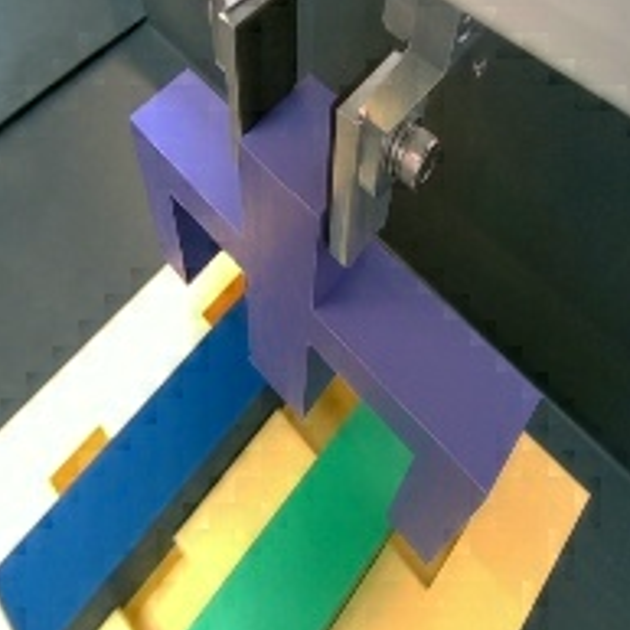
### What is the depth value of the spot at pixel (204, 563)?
235 millimeters.

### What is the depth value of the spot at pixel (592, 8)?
62 millimeters.

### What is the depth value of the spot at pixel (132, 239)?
378 millimeters.

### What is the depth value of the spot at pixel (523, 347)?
331 millimeters.

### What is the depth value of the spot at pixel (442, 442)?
149 millimeters.

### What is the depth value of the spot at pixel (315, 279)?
154 millimeters.

